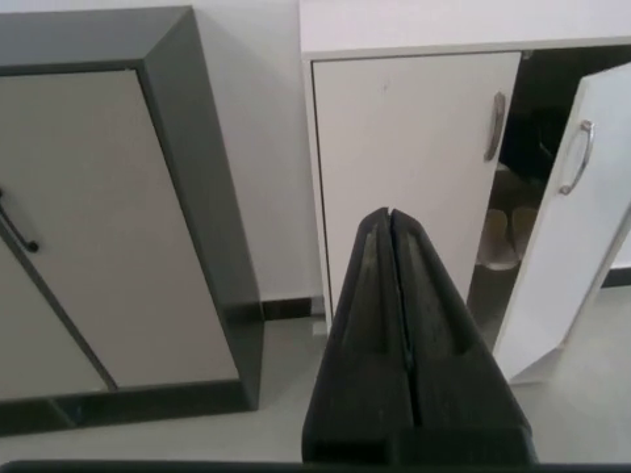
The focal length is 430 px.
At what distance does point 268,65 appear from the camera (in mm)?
672

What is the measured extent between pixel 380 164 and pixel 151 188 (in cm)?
27.1

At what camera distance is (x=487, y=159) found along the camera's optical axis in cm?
50.1

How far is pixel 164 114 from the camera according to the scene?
485 millimetres

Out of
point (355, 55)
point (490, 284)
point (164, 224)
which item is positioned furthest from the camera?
point (490, 284)

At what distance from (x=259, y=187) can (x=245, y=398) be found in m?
0.400

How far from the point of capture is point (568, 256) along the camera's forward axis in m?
0.586

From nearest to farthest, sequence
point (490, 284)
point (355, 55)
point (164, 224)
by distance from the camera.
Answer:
point (355, 55) < point (164, 224) < point (490, 284)

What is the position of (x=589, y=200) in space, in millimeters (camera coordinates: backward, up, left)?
(-524, 47, -354)

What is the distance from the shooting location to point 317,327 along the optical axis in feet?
3.269

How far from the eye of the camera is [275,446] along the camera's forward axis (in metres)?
0.796

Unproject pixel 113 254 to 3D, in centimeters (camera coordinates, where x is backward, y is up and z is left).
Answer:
(-58.7, -2.3, 26.2)

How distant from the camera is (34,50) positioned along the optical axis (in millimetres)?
484

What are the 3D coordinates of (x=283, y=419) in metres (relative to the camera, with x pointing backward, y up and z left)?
(-0.835, -0.355, 0.061)

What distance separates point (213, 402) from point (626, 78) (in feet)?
2.717

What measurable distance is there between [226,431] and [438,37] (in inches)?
29.76

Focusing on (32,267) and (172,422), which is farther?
(172,422)

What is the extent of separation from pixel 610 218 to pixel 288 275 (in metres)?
0.618

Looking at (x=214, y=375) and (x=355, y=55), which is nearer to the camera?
(x=355, y=55)

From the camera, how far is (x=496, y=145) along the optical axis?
0.487m

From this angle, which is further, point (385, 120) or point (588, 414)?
point (588, 414)

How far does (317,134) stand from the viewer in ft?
1.579

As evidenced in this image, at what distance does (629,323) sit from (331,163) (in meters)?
0.856
